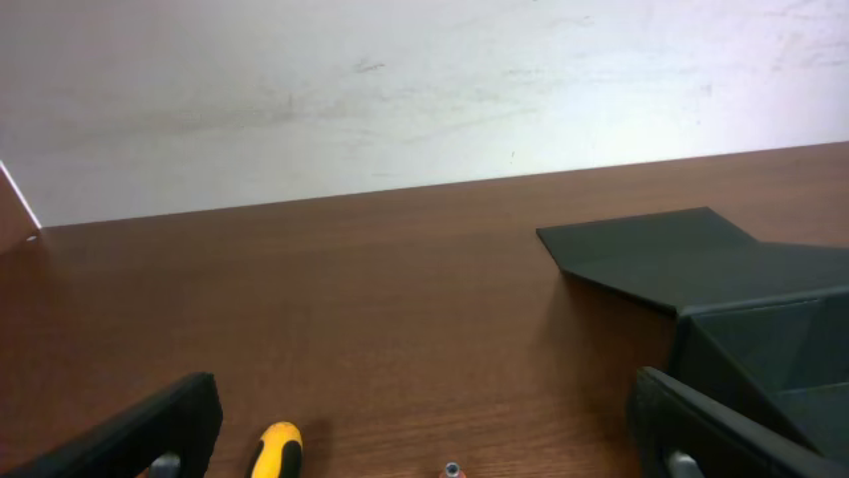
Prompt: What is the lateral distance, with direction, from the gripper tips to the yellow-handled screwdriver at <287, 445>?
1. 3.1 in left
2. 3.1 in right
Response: 1. 3.1 in left

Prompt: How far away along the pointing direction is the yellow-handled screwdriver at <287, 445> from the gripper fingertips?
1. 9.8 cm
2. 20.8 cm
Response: 1. 9.8 cm

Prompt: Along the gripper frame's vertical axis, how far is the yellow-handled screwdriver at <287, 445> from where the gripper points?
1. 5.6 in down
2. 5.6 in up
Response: 1. 5.6 in down

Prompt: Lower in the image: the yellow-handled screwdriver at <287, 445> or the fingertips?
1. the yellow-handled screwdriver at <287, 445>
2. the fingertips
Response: 1. the yellow-handled screwdriver at <287, 445>

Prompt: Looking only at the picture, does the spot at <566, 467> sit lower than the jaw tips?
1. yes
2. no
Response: 1. yes

